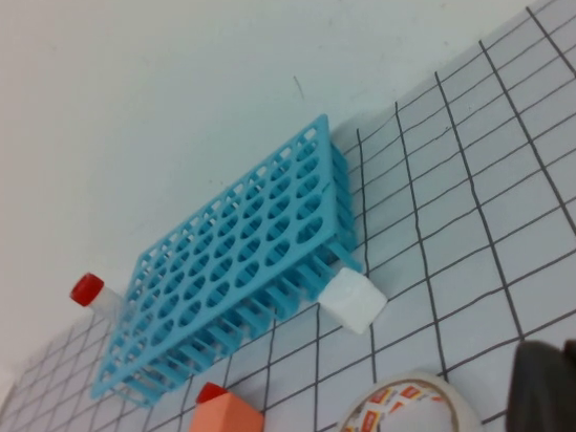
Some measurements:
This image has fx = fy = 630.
Seen from the camera, the point at (146,292) lies at a depth of 60.3cm.
From the lens, the point at (192,13) is about 58.9cm away.
The camera is separated from the point at (350,273) by 42.9cm.
Weighing the point at (134,137) against the point at (220,228) for camera distance, the nearer is the point at (220,228).
From the lens, the point at (509,197) is about 41.1cm away.
The point at (146,131) has a depth from the camera of 67.4cm.
